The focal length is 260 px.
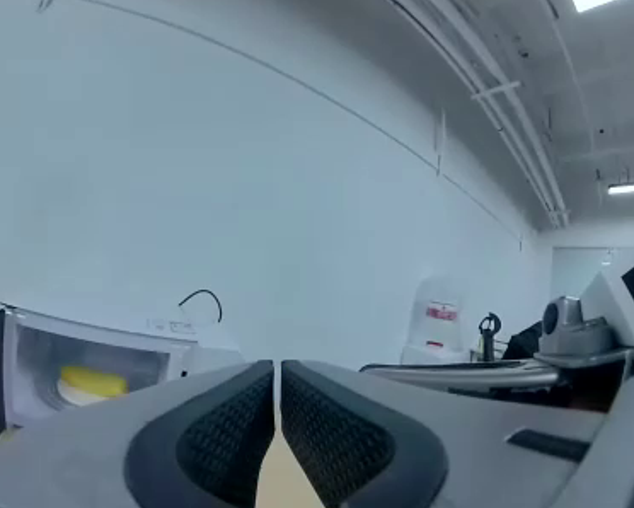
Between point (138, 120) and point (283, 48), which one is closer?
point (138, 120)

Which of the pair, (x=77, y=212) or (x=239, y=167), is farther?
(x=239, y=167)

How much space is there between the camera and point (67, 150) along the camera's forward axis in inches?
22.18

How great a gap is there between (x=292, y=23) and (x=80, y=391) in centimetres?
175.2

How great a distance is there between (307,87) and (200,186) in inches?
30.26

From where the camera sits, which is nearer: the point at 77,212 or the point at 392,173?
the point at 77,212

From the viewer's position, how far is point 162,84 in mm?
746

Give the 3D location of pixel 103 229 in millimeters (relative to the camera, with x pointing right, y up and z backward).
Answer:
(-688, 71, -656)

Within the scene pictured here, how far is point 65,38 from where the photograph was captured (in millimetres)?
489

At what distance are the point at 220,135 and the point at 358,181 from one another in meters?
0.745

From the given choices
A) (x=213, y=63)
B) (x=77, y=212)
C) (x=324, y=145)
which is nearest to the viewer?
(x=77, y=212)

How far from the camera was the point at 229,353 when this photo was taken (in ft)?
1.305

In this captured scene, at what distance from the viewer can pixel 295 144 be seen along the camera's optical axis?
3.620 feet

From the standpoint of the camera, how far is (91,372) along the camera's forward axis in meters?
0.369

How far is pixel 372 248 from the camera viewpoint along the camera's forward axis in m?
1.387

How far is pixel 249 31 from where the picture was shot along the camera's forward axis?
37.62 inches

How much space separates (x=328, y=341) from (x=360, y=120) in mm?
1195

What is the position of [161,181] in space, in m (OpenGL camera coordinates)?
(-0.538, 0.251, -0.767)

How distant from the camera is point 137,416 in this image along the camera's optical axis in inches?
2.18

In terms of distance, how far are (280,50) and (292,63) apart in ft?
0.307

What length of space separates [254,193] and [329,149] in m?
0.482

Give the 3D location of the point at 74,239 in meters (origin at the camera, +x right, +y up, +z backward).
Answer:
(-0.766, 0.033, -0.599)

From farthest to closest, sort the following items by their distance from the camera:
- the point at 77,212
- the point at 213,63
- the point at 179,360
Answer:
the point at 213,63 → the point at 77,212 → the point at 179,360
